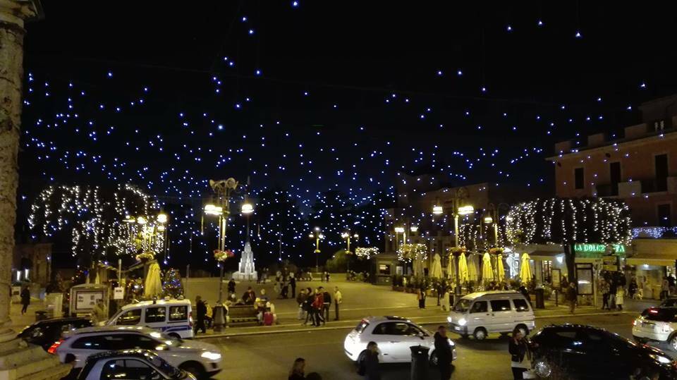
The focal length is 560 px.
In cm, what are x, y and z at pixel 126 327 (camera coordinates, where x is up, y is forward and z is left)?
(-347, 1409, 535)

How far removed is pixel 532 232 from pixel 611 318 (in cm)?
765

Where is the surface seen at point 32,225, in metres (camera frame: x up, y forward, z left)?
(-2.46, 38.16, 20.91)

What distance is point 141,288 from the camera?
104 feet

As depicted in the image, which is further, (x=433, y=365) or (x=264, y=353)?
(x=264, y=353)

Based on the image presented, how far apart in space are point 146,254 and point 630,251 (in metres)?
28.2

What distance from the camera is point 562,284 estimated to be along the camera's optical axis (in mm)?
32812

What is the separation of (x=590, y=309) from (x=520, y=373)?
19.2 metres

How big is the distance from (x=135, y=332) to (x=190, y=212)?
51.3m

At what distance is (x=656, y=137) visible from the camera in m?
33.9

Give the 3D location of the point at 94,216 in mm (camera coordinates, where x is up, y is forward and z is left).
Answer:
(-1867, 39906, 17433)

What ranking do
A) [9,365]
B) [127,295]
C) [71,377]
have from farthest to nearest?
1. [127,295]
2. [71,377]
3. [9,365]

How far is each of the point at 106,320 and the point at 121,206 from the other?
21572 mm

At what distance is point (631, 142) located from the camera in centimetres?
3559

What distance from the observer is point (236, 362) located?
53.3ft

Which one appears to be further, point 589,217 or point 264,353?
point 589,217

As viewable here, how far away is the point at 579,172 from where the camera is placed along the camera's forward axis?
3994 centimetres

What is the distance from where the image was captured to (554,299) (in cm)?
3428

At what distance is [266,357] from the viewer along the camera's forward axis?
16.9 metres

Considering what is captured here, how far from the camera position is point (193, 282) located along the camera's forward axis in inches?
2181

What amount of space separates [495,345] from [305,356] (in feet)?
22.3

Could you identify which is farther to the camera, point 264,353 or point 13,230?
point 264,353

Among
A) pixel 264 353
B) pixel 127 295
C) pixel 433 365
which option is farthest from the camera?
pixel 127 295
